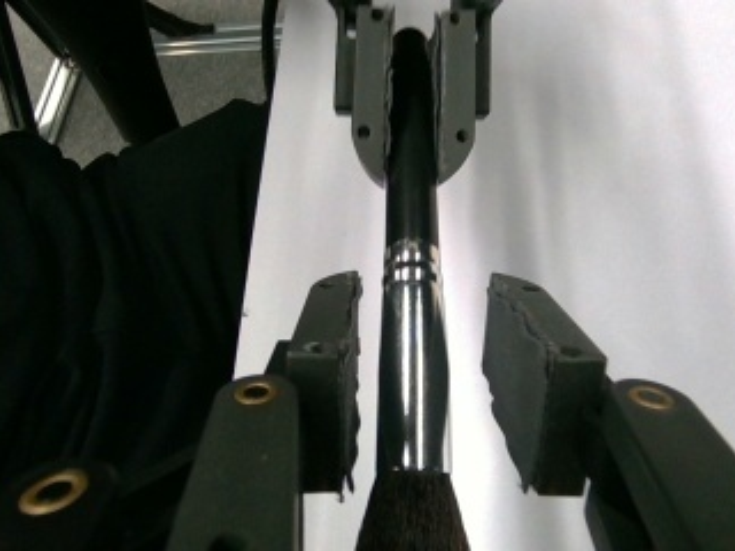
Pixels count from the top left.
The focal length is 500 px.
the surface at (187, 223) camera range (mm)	342
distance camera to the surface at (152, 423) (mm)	299
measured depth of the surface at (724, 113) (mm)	235
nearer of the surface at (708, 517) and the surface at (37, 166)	surface at (708, 517)
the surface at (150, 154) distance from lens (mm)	370
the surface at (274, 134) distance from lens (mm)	261
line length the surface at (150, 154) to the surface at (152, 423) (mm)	194
